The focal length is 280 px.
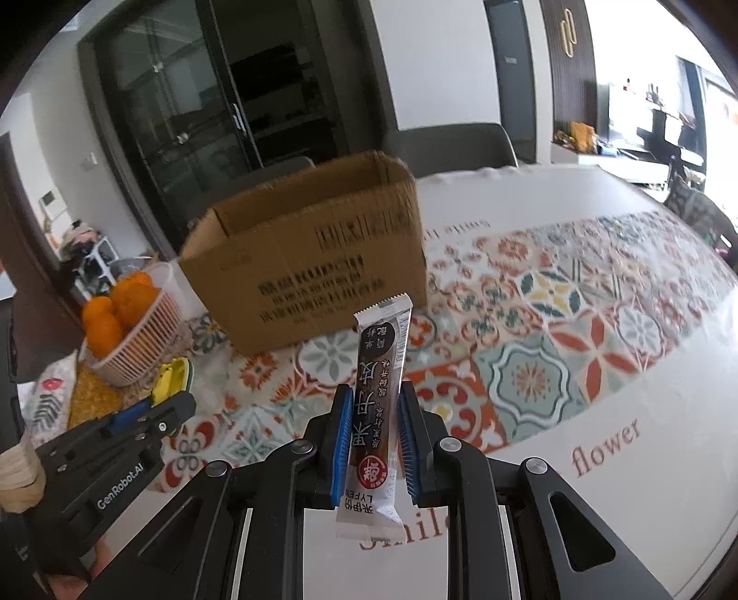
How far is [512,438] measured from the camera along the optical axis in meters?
0.20

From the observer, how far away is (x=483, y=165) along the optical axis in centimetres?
62.9

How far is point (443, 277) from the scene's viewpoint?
0.35 metres

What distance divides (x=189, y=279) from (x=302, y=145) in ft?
10.41

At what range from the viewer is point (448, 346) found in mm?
283

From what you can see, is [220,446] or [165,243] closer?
[220,446]

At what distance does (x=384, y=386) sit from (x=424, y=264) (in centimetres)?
18.8

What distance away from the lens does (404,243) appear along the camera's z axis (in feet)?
0.83

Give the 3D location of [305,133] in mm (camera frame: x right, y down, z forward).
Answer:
(-746, -2040, 2601)

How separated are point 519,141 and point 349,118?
2622 mm

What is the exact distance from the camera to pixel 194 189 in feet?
4.17

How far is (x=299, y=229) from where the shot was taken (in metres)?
0.22

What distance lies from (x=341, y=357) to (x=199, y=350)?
223 millimetres

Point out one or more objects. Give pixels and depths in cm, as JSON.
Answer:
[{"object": "cardboard box", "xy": [314, 273], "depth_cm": 25.8}, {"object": "tablecloth", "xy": [577, 333], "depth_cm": 25.5}, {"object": "long snack packet", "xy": [376, 397], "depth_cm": 11.2}]

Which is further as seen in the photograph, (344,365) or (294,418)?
(344,365)

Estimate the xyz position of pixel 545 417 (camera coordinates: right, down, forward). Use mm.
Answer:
(153, 88, 208)

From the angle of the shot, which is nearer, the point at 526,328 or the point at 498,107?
the point at 526,328

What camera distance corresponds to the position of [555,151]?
1887mm
